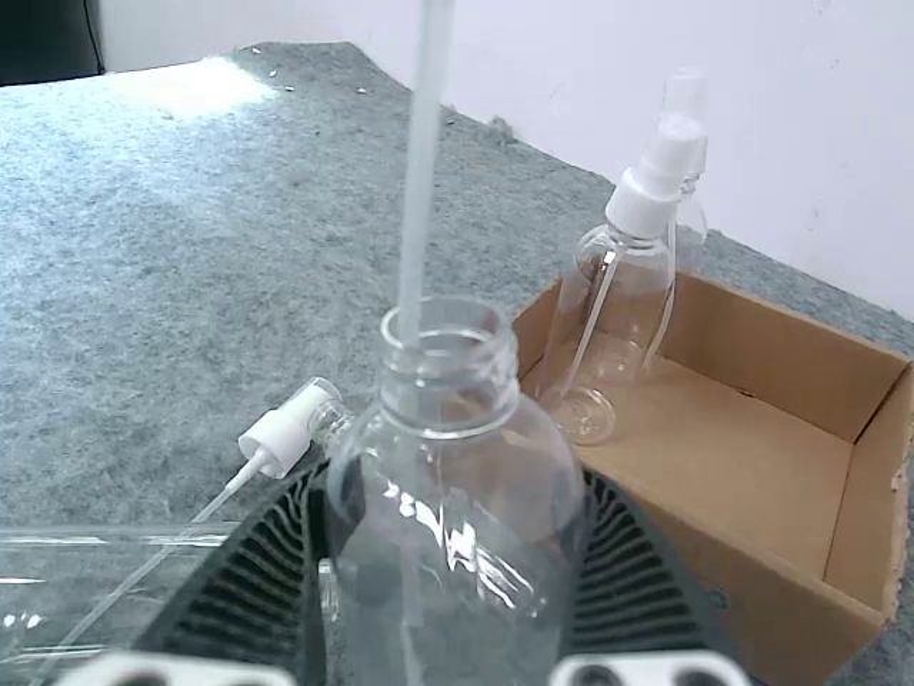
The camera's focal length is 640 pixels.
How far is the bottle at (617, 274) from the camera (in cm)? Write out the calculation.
Real size ≈ 4.4 cm
Opposite edges: (575, 255), (669, 297)
Apparent size = √((669 − 575)² + (297 − 255)²) = 103 px
Distance = focal length × real size / apparent size = 640 × 4.4 / 103 = 27.3 cm
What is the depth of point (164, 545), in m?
0.225
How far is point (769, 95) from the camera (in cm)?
40.8
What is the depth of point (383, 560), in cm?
10.4
